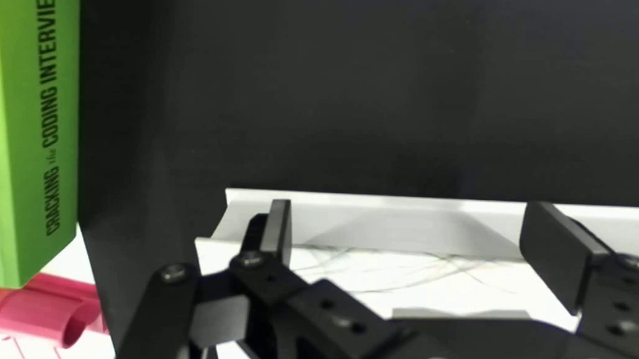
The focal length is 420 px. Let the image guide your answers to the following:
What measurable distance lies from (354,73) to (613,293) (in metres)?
0.115

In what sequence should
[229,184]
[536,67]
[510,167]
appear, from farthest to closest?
[229,184]
[510,167]
[536,67]

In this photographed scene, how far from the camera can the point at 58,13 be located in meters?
0.161

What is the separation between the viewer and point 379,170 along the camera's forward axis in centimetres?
19.2

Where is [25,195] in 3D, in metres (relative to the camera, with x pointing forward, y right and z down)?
(0.180, -0.124, 0.007)

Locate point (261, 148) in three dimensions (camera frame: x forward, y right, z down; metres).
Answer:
(0.194, -0.027, -0.014)

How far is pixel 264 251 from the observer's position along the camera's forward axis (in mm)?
121

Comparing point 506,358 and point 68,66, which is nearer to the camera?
point 506,358

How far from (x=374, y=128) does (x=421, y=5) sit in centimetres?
5.2

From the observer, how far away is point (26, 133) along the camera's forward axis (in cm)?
16.8

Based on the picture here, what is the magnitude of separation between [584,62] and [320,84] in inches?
4.03

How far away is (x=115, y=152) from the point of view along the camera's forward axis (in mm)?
205

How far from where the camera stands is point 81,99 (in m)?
0.193

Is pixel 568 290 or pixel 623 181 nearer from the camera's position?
pixel 568 290

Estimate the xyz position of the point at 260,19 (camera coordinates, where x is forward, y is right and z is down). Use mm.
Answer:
(167, -24, -64)

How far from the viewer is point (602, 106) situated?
0.167 m

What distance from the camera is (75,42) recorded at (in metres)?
0.176

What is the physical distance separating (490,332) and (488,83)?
11.2cm

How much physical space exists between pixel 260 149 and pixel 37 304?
0.569ft

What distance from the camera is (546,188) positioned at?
0.187m

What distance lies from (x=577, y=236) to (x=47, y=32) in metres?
0.197

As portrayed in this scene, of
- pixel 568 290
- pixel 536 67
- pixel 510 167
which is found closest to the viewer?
pixel 568 290

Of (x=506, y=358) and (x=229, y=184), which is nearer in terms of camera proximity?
(x=506, y=358)
